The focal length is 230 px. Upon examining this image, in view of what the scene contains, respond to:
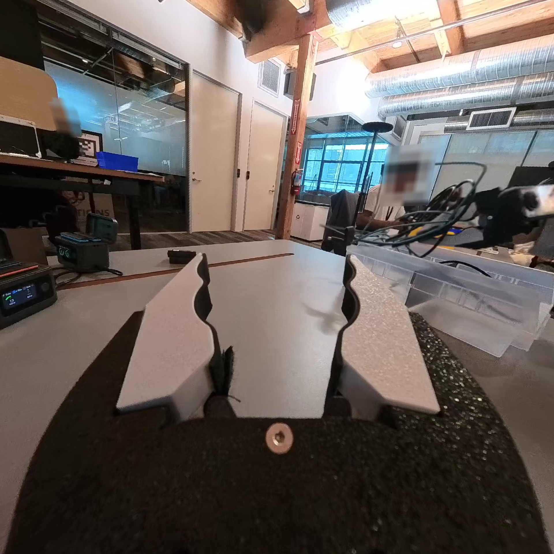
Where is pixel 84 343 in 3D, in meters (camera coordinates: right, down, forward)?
(-0.198, 0.068, 0.239)

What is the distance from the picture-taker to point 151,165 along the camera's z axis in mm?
3423

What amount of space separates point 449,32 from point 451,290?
194.68 inches

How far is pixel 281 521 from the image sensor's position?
3.9 cm

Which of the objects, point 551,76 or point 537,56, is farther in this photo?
point 551,76

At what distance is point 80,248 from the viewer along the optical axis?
0.375 meters

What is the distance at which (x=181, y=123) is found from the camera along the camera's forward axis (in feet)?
11.625

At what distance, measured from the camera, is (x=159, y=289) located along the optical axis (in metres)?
0.374

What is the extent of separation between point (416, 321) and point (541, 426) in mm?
263

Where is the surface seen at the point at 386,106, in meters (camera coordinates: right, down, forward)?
(2.256, -3.507, 4.776)

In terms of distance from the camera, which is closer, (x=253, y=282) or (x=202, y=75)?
(x=253, y=282)

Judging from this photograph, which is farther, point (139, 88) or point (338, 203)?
point (139, 88)

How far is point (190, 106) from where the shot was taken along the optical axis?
346.2 centimetres

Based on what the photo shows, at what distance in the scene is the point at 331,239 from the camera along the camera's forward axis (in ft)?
7.032

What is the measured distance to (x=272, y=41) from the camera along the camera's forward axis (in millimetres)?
3441

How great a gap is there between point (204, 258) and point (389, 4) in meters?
3.345

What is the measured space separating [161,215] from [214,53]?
8.391 ft

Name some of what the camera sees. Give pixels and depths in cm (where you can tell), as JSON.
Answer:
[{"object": "clear plastic bin", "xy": [467, 297]}, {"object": "lit screen", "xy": [24, 297], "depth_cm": 25.5}, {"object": "grey table", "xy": [269, 299], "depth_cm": 39.0}, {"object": "small black block", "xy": [181, 256], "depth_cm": 49.5}, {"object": "seated person", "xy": [381, 209]}]
